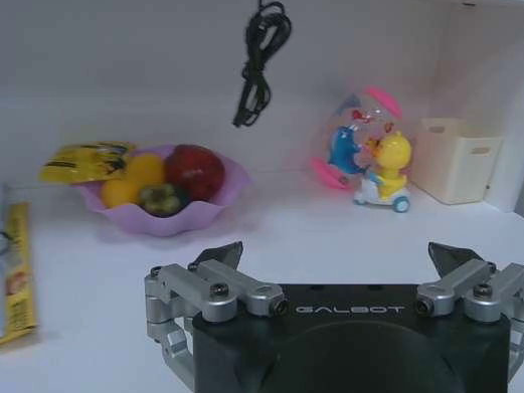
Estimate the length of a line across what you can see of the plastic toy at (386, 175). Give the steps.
True size ~ 11.6 cm
Edge pixels: (381, 204), (396, 132)
Size in pixels = sqrt((396 - 381)**2 + (204 - 132)**2) = 74 px
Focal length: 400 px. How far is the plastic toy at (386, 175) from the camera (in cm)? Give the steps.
Distance from the camera = focal length * true size / size in pixels = 400 * 11.6 / 74 = 62.7 cm
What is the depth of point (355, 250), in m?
0.506
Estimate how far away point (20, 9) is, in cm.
48.2
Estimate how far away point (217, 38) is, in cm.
59.4
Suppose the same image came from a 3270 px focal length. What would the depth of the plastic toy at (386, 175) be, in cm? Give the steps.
Distance from the camera = focal length * true size / size in pixels = 3270 * 11.6 / 74 = 512.6 cm
